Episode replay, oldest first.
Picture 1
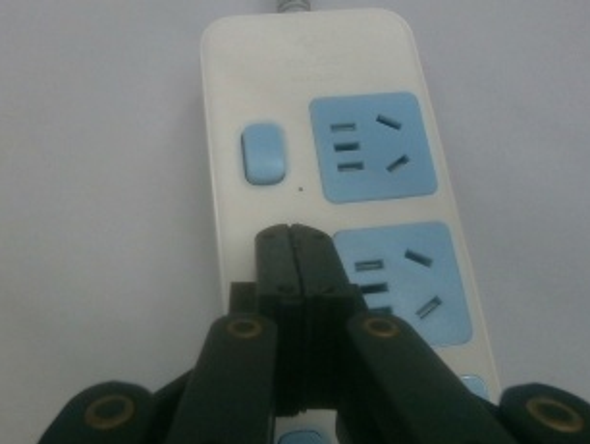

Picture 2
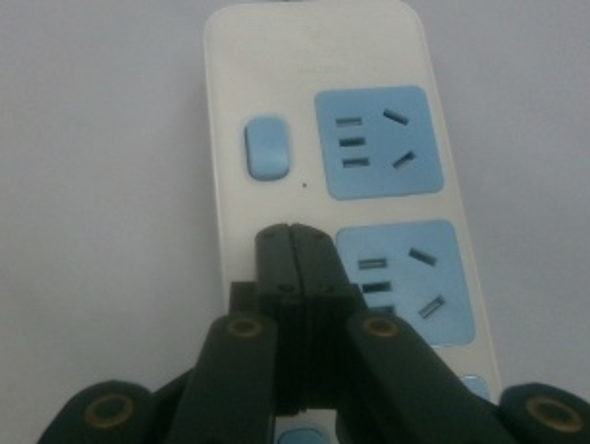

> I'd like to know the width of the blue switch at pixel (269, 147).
About 12 mm.
